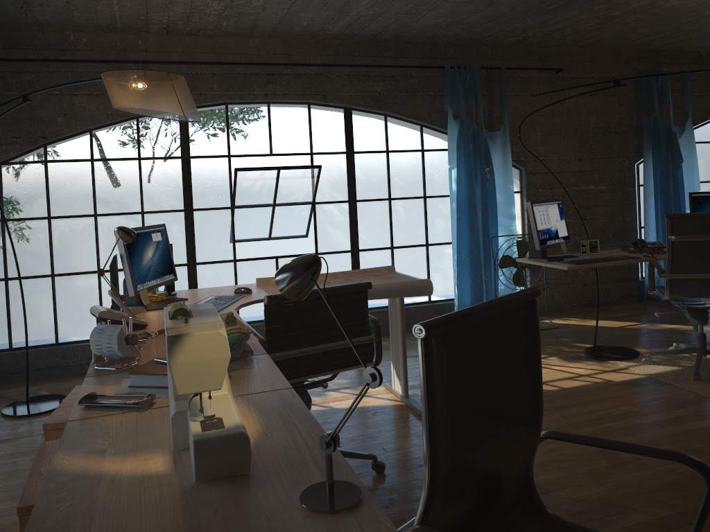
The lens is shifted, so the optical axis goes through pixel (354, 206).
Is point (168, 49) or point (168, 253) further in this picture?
point (168, 49)

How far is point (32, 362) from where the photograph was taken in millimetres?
4422

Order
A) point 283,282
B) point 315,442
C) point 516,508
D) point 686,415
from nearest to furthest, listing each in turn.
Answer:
1. point 283,282
2. point 315,442
3. point 516,508
4. point 686,415

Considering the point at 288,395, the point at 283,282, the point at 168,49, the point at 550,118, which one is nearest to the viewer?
the point at 283,282

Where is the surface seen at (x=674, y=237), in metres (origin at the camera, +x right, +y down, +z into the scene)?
(1.97, 0.19, 3.77)

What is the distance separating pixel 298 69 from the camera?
5015mm

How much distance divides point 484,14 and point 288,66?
1595 mm

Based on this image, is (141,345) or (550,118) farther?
(550,118)

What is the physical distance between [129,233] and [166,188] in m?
17.3

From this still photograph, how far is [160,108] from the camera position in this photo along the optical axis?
2.75 meters

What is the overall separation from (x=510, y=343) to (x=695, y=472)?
1877 mm

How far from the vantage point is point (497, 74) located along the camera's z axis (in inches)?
220

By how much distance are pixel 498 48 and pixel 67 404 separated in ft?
15.4

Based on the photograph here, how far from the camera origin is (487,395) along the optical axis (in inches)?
47.5

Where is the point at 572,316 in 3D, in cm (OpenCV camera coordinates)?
(199, 101, 560)

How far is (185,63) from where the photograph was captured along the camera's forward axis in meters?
4.59

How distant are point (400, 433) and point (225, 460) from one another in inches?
86.1

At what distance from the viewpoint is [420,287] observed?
323 centimetres

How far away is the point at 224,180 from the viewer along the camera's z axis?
18981mm

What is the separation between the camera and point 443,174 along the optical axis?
16.6 meters

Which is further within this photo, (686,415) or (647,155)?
(647,155)

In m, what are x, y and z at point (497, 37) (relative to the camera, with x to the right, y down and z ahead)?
(1.23, -1.46, 5.28)

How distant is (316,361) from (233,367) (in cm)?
71
